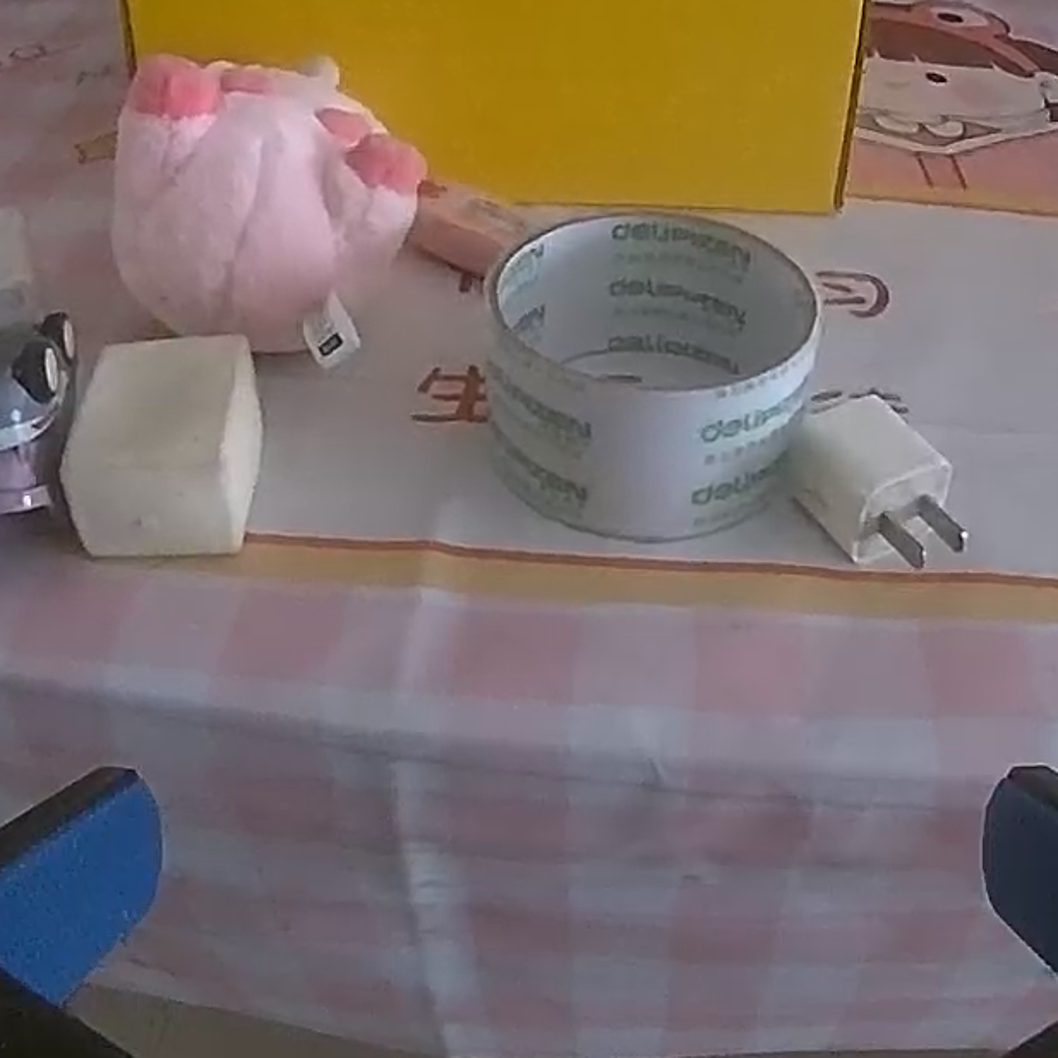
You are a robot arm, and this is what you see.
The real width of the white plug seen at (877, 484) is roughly 3.3 cm.
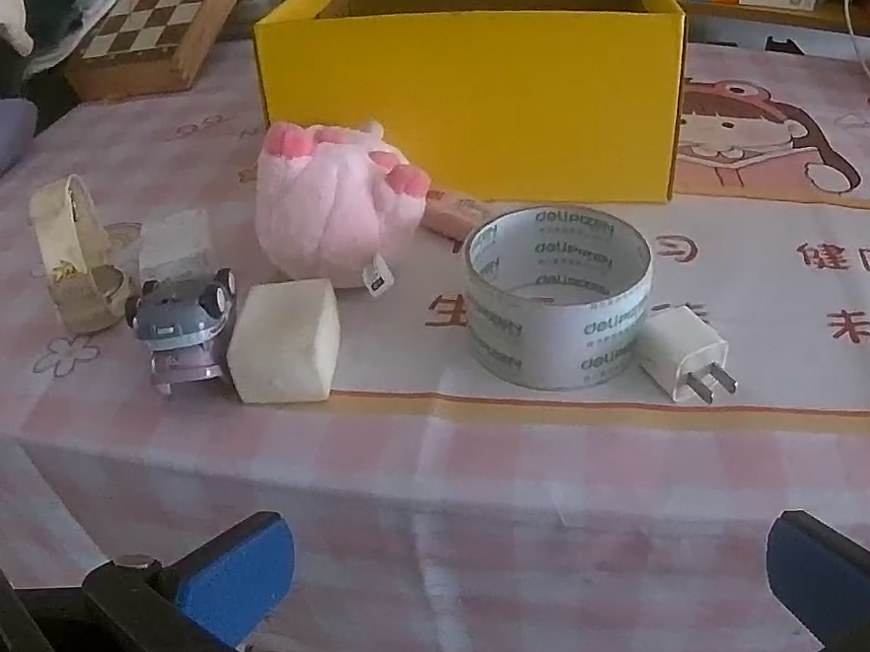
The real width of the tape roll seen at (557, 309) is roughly 7.6 cm.
